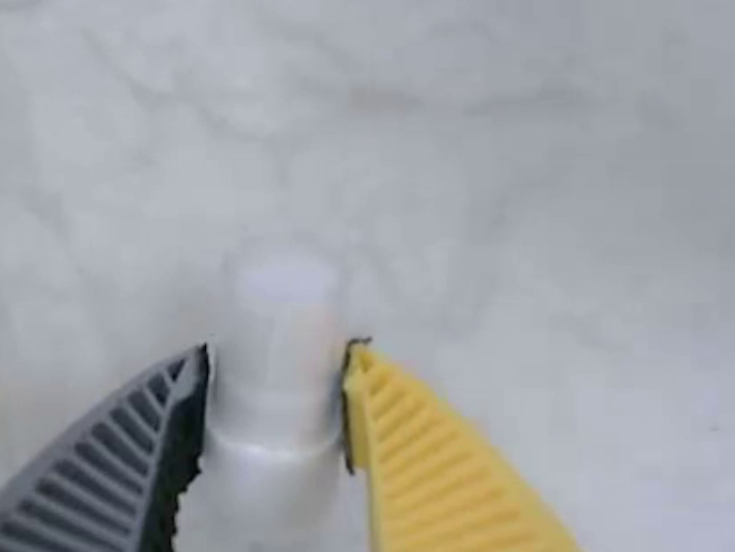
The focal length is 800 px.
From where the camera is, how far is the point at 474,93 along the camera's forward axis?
0.511 feet

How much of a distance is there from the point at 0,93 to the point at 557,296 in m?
0.12

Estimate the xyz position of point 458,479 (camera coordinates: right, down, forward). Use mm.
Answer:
(11, 25, 102)

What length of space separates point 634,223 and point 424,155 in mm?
41

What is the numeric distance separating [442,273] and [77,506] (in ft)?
0.29

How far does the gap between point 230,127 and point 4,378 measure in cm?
7.4

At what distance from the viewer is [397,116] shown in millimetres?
157

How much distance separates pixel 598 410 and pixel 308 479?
0.07 meters

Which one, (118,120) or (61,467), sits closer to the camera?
(61,467)

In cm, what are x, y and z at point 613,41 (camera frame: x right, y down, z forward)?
(4.5, -4.4, 15.3)

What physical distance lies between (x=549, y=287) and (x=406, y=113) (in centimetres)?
4.3

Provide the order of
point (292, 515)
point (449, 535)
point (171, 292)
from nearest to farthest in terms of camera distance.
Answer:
point (449, 535) → point (292, 515) → point (171, 292)

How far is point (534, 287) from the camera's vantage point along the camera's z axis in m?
0.16

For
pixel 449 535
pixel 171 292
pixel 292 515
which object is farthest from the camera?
pixel 171 292

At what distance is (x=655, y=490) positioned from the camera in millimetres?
161

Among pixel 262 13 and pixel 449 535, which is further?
pixel 262 13

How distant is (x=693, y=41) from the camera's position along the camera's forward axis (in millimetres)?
152

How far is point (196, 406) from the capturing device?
0.392 ft

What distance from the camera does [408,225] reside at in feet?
0.52

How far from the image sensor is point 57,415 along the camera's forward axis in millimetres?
170

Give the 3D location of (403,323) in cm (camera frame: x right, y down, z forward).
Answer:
(0.7, 0.9, 16.1)

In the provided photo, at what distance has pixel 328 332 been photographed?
12.1 centimetres
